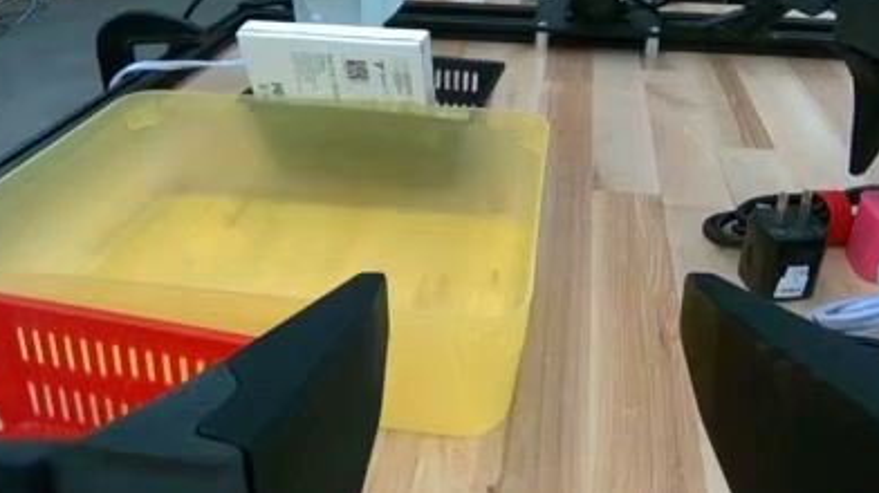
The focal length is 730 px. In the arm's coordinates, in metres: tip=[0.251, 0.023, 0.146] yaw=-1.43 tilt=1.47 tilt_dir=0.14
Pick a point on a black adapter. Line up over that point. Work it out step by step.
Black adapter: pixel (785, 240)
Where the gripper would land: below the picture
Offset right in the picture ≈ 0.141 m
Offset up in the picture ≈ 0.216 m
Picture right, in the arm's axes = (cos(yaw), sin(yaw)) = (cos(-1.43), sin(-1.43)) = (0.140, -0.990)
Picture up, in the arm's axes = (-sin(yaw), cos(yaw)) = (0.990, 0.140)
Move = offset right * picture right + offset up * picture up = 0.141 * (0.140, -0.990) + 0.216 * (0.990, 0.140) = (0.234, -0.109) m
Target = tip + move = (0.251, 0.023) + (0.234, -0.109) = (0.485, -0.086) m
Length of the move = sqrt(0.234^2 + (-0.109)^2) = 0.258 m
Lined up before the move (within 0.02 m)? 0.258 >= 0.02, so no
